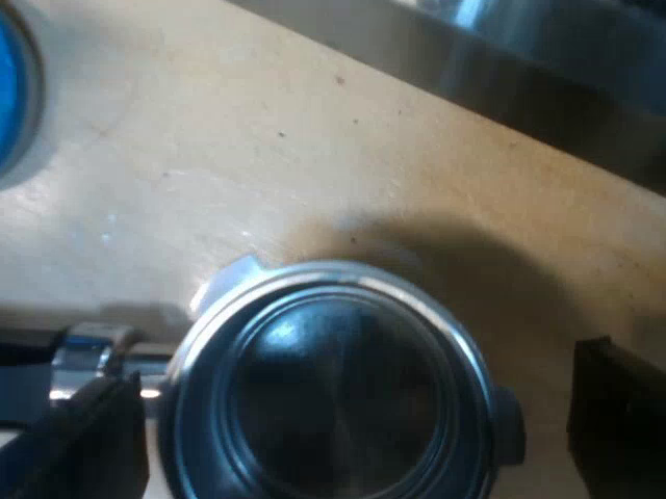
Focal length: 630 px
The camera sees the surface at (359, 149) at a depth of 5.7 in.
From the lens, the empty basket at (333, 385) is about 4.9 in away.
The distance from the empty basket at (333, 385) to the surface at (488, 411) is 1.2 in.
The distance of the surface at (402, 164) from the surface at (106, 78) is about 2.9 in.
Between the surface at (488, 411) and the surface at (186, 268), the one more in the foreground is the surface at (488, 411).
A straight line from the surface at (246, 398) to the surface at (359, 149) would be 2.4 in long.
